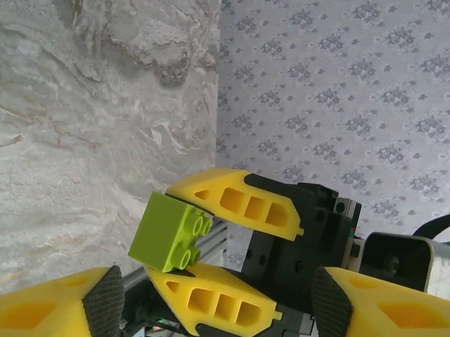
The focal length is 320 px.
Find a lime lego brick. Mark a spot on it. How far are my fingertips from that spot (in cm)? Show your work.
Where the fingertips would meet: at (216, 282), depth ≈ 9.3 cm
Lime lego brick: at (172, 223), depth ≈ 14.0 cm
Ahead = object depth − fingertip depth = 14.0 − 9.3 = 4.7 cm
Right of the fingertips ≈ -1.9 cm
Down from the fingertips ≈ -0.8 cm
Straight-line distance = √(ahead² + right² + down²) = √(4.7² + (-1.9)² + (-0.8)²) = 5.1 cm
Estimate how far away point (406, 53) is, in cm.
62.3
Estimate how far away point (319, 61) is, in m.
0.692
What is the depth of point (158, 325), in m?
0.523
